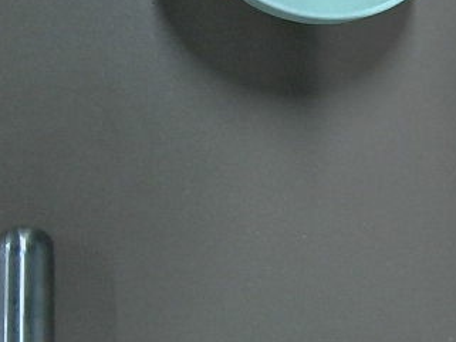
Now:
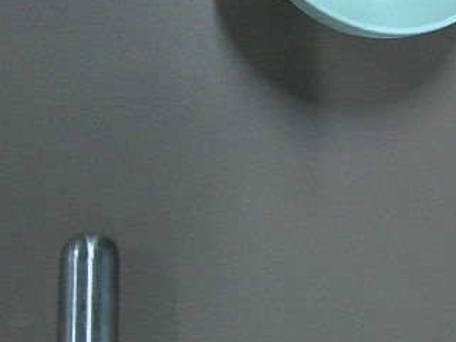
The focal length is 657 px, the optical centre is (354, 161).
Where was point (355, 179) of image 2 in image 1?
[300, 168]
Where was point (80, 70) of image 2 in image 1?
[13, 60]
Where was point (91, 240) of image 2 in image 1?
[24, 233]
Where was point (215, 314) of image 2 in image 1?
[156, 305]
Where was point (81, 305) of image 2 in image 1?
[14, 299]
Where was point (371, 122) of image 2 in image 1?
[316, 110]
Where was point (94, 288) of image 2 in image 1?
[27, 282]
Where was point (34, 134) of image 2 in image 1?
out of view
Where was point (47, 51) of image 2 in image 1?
out of view
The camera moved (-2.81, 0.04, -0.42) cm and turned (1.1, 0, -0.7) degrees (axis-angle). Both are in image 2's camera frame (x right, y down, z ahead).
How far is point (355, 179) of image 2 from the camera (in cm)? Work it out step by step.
In image 1: (300, 168)
Lens distortion: small
Without the rotation = (300, 168) rotated by (-1.1, 0, 0.7) degrees = (300, 180)
Disparity in x = 300 − 355 = -55 px
Pixels from centre = 300 − 354 = -54 px
Depth = (focal length × move right − pixels from centre × move ahead) / disparity = (657 × (-2.81) − (-54) × (-0.42)) / (-55) = (-1846.17 − 22.68) / (-55) = -1868.85 / (-55) = 34.0 cm
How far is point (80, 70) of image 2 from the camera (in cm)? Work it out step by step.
In image 1: (13, 60)
Lens distortion: small
Without the rotation = (13, 60) rotated by (-1.1, 0, 0.7) degrees = (15, 69)
Disparity in x = 15 − 80 = -65 px
Pixels from centre = 15 − 354 = -339 px
Depth = (focal length × move right − pixels from centre × move ahead) / disparity = (657 × (-2.81) − (-339) × (-0.42)) / (-65) = (-1846.17 − 142.38) / (-65) = -1988.55 / (-65) = 30.6 cm
